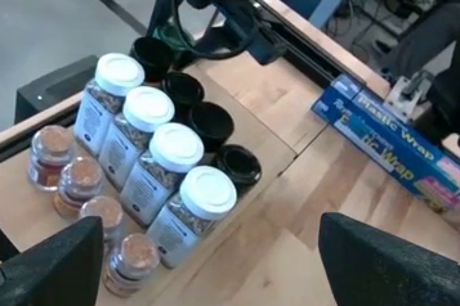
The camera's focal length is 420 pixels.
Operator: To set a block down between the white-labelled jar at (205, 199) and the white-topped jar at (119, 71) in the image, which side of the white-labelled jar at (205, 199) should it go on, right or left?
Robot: left
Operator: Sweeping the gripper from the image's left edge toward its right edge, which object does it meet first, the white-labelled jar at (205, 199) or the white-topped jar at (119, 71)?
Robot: the white-topped jar
